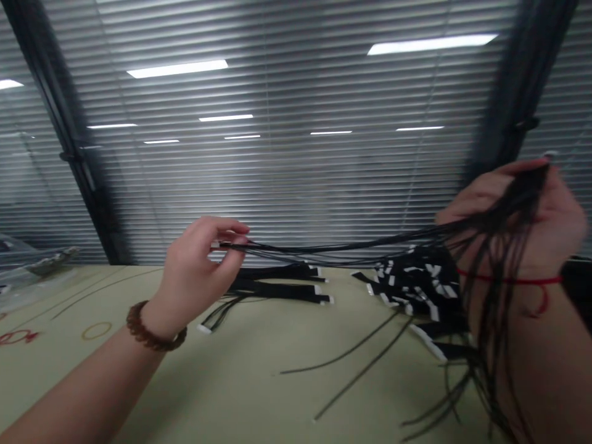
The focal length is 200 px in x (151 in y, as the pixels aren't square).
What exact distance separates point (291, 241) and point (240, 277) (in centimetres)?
27.2

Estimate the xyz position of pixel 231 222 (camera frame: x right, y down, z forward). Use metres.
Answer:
(-0.059, 0.000, 0.171)

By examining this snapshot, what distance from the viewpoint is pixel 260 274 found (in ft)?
1.676

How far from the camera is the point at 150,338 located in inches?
5.33

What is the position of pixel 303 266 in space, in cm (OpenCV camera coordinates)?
(1.6, 17.0, 57.3)

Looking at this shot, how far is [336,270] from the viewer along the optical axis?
0.574 metres

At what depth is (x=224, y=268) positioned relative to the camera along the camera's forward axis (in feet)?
0.552

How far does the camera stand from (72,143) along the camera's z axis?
16.46 inches

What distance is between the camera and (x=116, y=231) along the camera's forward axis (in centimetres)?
53.2

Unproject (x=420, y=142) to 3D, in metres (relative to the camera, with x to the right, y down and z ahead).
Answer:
(0.296, -0.259, 0.551)

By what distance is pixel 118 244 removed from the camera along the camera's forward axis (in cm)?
53.9

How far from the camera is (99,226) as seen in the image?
507mm

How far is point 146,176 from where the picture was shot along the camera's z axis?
519mm
